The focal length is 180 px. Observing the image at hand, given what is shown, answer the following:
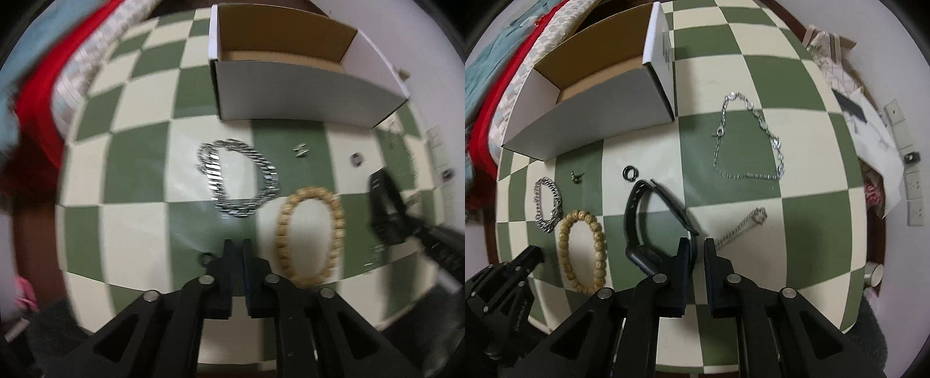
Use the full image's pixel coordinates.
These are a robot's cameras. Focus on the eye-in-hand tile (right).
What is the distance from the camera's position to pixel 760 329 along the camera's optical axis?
0.044 meters

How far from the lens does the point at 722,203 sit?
0.436 ft

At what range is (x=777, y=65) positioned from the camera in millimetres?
140

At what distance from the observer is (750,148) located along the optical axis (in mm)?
134

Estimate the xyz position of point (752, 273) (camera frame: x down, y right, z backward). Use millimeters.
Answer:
(59, 43, -125)

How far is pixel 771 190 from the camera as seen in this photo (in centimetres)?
13.0

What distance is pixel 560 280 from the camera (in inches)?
5.61

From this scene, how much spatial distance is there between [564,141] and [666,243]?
13.7 centimetres

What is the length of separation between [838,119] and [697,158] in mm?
155

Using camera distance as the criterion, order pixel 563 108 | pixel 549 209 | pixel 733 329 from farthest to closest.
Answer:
1. pixel 549 209
2. pixel 733 329
3. pixel 563 108

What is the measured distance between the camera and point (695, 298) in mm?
128

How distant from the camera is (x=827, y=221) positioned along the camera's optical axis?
12.1cm

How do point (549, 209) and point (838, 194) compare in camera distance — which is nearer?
point (838, 194)

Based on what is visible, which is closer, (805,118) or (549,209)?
(805,118)

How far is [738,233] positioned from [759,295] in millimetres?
69

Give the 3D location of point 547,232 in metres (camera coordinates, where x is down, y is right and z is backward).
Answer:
(0.040, -0.169, -0.149)

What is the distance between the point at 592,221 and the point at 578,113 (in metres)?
0.094
